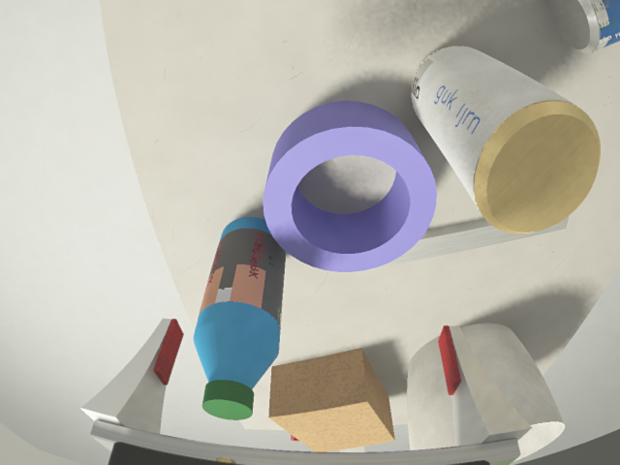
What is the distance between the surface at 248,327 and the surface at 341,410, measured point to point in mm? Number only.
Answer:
216
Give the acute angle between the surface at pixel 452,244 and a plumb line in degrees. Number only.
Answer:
90
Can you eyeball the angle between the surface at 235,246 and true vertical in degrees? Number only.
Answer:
0
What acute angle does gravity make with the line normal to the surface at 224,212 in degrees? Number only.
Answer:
0
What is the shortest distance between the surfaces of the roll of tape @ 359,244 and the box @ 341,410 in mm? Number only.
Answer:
174
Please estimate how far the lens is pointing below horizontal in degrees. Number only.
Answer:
52
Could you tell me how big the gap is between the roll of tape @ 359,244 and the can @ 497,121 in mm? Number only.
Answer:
11
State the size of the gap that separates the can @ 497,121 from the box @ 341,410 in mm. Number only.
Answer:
265
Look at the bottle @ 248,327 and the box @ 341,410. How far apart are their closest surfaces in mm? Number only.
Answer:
157
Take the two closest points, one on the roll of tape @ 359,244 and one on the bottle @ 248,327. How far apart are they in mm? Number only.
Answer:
18
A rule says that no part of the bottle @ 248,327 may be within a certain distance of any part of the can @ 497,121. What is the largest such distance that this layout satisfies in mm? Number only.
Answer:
140
